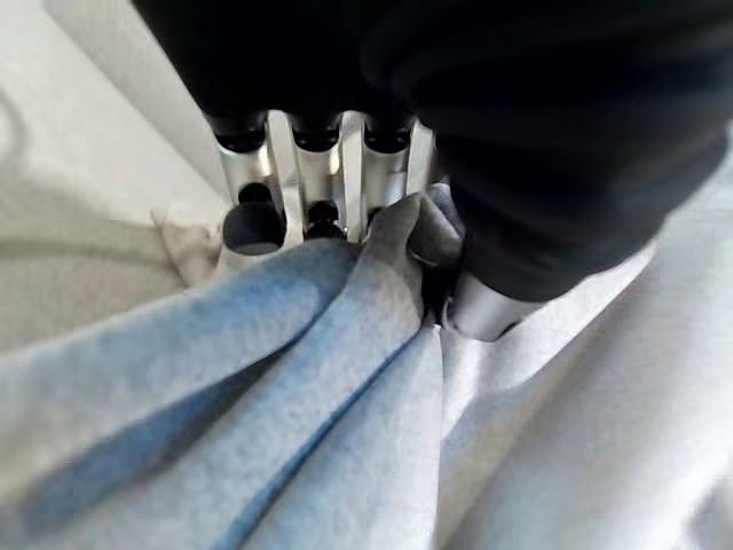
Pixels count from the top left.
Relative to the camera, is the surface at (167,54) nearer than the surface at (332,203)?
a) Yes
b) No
a) Yes
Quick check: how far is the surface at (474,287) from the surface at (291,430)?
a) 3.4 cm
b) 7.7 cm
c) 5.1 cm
c) 5.1 cm
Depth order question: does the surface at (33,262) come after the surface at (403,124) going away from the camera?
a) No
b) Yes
b) Yes
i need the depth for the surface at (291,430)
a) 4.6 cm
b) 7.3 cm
b) 7.3 cm
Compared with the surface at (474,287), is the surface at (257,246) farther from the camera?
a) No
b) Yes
b) Yes
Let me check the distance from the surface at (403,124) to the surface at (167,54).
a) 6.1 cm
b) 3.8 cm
a) 6.1 cm
